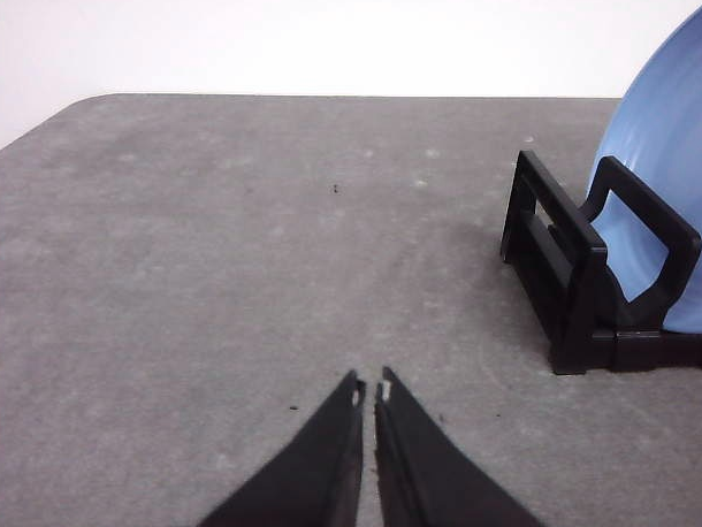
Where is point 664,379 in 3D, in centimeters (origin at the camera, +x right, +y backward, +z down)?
(16.6, -27.3, 6.1)

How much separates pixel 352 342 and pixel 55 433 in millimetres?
151

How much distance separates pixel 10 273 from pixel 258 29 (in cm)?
43.2

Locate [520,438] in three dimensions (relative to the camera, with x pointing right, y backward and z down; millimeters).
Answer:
(79, -244, 82)

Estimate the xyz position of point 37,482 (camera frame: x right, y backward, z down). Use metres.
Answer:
(-0.135, -0.231, 0.094)

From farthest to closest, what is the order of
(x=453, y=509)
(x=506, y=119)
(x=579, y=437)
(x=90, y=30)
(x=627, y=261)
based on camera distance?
(x=90, y=30)
(x=506, y=119)
(x=627, y=261)
(x=579, y=437)
(x=453, y=509)

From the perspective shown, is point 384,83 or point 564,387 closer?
point 564,387

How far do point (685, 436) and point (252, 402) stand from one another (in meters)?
0.208

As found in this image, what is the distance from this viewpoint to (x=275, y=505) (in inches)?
2.86

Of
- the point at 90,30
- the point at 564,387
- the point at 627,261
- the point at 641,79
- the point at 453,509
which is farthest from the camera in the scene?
the point at 90,30

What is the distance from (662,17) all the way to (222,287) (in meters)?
0.629

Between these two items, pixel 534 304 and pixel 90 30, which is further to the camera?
pixel 90 30

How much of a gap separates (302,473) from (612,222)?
12.11 inches

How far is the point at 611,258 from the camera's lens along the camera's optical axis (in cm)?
31.7

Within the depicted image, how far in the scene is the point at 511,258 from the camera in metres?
0.361

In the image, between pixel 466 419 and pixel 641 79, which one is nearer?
pixel 466 419

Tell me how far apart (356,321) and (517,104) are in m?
0.469

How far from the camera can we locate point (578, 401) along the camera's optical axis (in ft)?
0.859

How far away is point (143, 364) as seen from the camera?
0.950 feet

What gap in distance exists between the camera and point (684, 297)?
27.7 cm

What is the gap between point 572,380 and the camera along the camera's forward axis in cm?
27.3

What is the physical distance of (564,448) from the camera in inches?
9.40

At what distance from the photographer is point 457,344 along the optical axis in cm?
29.7
